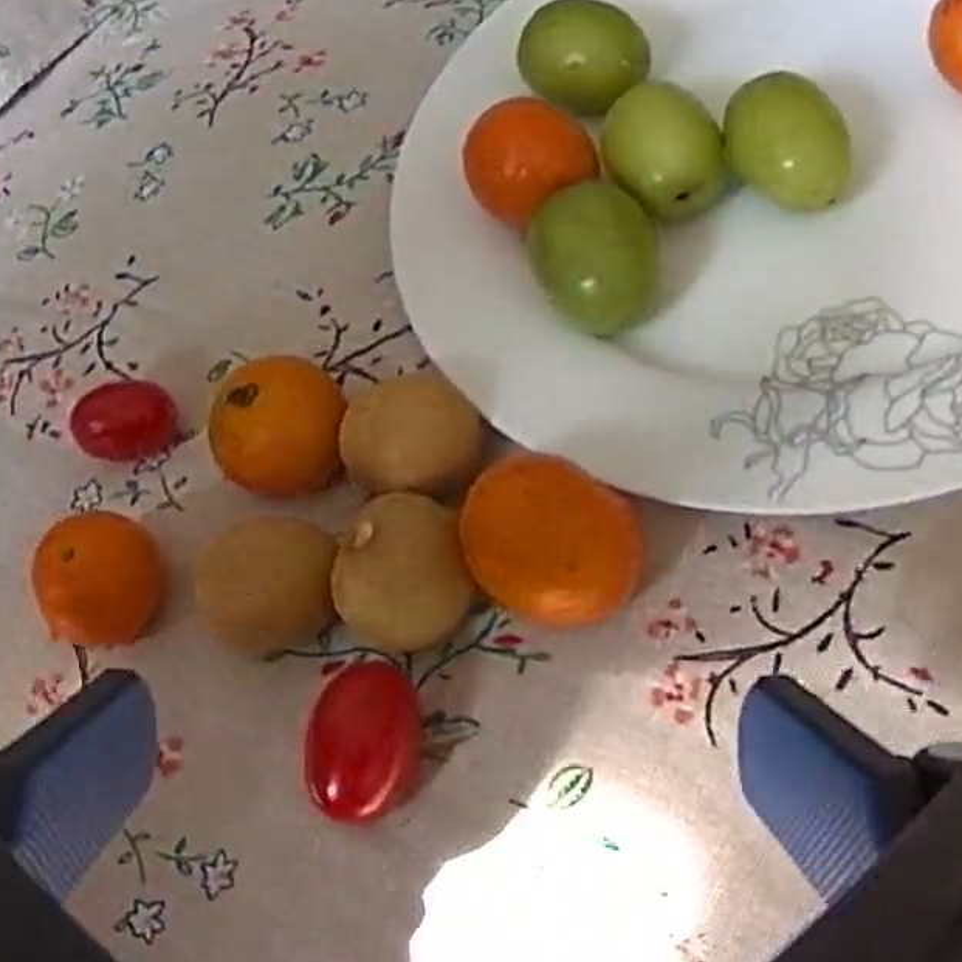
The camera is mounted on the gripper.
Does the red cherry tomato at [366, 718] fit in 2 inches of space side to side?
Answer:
Yes
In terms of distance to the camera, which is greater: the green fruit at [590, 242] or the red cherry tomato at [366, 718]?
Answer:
The green fruit
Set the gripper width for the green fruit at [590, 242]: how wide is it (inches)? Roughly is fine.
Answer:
1 inch
